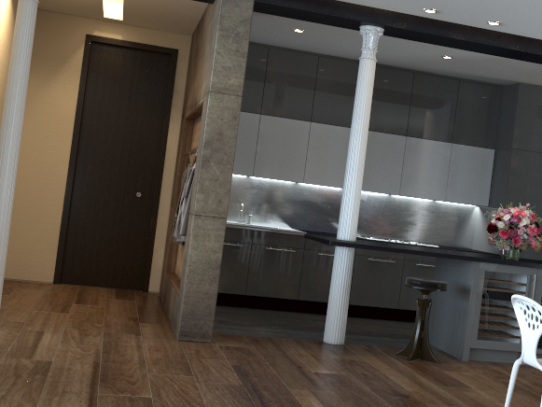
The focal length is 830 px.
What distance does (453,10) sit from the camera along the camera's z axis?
688cm

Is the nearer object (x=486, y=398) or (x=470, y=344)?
(x=486, y=398)

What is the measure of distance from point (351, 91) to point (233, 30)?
10.6 feet

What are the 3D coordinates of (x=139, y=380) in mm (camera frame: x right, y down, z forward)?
(-813, 1100, 5266)

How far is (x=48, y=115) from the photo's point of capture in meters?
9.40

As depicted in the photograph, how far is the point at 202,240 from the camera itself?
22.3 feet

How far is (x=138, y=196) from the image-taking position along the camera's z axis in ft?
31.8

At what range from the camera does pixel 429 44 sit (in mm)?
8330

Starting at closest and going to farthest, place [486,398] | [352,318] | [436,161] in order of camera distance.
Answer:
[486,398] → [352,318] → [436,161]

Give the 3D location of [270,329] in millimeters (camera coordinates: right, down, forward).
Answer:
(-4, 1193, 7863)

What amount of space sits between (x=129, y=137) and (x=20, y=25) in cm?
284

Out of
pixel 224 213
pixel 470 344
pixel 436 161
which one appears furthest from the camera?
pixel 436 161

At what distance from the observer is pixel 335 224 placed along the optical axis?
1015 cm

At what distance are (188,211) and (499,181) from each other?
4.35 m

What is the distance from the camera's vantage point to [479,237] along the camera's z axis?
405 inches

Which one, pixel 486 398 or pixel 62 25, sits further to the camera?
pixel 62 25

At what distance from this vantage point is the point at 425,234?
34.0 ft

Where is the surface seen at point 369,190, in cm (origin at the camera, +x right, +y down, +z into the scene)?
(118, -15, 983)

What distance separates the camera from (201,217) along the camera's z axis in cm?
679

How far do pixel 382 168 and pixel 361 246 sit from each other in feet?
9.76

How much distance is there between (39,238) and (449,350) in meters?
4.68

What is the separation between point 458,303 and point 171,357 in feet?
9.33

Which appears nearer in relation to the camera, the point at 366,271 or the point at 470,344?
the point at 470,344
